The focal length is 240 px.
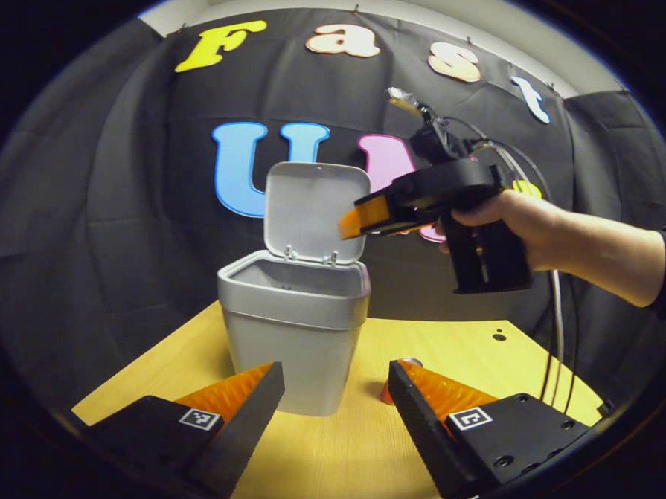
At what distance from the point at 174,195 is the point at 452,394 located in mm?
822

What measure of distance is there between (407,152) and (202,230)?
64.7 centimetres

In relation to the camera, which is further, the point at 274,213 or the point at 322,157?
the point at 322,157

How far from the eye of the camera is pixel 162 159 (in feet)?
1.879

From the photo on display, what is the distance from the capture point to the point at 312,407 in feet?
1.042

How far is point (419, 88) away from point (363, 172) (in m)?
0.443

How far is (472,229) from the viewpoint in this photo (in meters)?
0.179

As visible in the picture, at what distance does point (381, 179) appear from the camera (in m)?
0.597

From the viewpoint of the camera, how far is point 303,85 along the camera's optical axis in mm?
510

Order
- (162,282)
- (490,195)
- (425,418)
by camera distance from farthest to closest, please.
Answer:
(162,282)
(490,195)
(425,418)

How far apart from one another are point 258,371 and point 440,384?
0.348 ft

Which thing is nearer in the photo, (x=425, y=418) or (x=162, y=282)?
(x=425, y=418)

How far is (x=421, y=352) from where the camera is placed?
0.565 m

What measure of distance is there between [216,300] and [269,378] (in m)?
0.723

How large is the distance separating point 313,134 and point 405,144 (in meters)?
0.244

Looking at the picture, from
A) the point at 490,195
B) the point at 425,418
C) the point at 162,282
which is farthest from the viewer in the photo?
the point at 162,282

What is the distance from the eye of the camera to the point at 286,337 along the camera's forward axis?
26.9 centimetres

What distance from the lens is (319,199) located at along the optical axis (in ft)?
1.397

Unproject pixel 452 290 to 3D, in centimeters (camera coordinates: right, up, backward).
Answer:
(39.0, -15.1, -70.0)

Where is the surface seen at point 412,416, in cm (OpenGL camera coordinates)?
(3.8, -9.0, -8.2)

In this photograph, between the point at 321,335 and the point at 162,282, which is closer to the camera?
the point at 321,335

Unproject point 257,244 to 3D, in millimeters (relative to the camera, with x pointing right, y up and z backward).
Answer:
(-216, 17, -652)

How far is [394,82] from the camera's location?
509 mm
